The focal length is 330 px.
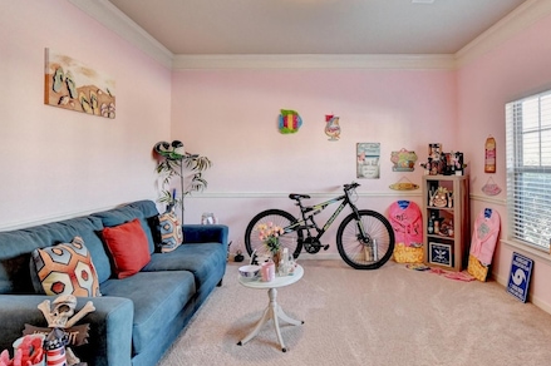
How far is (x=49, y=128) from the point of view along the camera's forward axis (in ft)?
8.18

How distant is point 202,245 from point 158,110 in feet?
6.08

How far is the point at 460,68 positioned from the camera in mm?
4027

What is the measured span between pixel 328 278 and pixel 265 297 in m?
0.82

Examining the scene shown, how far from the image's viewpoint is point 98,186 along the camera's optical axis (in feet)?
10.1

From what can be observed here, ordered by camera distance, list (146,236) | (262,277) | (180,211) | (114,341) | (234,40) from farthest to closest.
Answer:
(180,211)
(234,40)
(146,236)
(262,277)
(114,341)

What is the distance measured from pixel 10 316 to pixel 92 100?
6.05ft

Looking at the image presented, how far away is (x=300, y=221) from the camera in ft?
14.1

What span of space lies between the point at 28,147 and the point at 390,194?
382 cm

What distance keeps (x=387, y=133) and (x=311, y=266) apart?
201 cm

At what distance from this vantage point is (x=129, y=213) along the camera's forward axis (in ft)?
10.3

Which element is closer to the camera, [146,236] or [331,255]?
[146,236]

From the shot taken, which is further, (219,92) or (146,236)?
(219,92)

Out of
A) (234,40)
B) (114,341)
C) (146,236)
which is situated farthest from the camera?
(234,40)

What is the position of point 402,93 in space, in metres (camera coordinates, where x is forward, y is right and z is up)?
(4.22, 1.72, 1.22)

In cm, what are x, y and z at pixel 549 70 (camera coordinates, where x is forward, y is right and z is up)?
(254, 233, 95)

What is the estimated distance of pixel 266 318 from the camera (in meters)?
2.54

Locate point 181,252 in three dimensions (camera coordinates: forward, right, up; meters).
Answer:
(3.15, -0.86, -0.63)

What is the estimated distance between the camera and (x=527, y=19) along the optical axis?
2699 millimetres

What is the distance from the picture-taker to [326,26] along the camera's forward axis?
3.29 m

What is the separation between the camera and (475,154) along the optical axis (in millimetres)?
3771

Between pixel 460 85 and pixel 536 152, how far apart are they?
1587mm

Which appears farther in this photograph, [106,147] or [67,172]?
[106,147]
